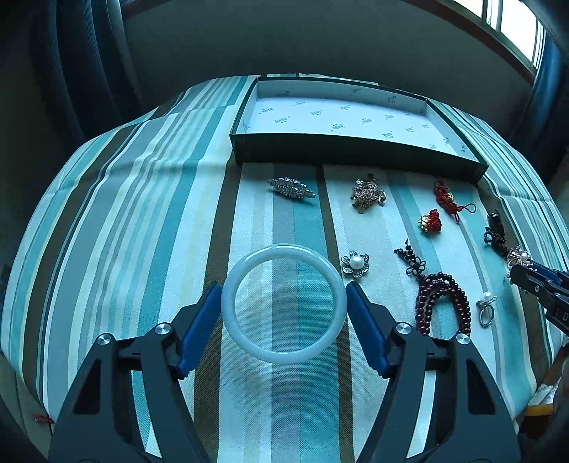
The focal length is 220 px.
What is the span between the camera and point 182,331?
0.071 meters

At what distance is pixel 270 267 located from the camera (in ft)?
0.510

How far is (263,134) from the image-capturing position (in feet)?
0.627

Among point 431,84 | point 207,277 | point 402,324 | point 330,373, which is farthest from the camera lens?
point 431,84

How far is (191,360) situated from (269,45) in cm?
83.5

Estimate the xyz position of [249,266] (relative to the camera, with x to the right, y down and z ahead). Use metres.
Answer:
(-0.020, 0.021, 0.125)

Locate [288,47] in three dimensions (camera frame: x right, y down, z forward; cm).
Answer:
(1.5, -62.8, 55.6)

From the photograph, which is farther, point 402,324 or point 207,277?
point 207,277

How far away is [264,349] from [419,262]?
0.131 meters

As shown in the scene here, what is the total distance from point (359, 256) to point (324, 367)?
81 millimetres

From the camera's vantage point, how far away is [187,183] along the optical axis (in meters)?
0.207

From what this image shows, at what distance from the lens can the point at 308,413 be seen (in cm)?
9.7

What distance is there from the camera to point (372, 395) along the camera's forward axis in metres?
0.101

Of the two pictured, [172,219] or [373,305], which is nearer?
[373,305]

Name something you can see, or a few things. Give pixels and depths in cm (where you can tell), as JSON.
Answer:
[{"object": "box", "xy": [355, 156], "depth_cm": 20.8}, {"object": "white bangle", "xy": [284, 356]}]

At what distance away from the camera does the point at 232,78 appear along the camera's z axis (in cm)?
46.3

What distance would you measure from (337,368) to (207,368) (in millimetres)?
83

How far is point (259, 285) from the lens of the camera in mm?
147
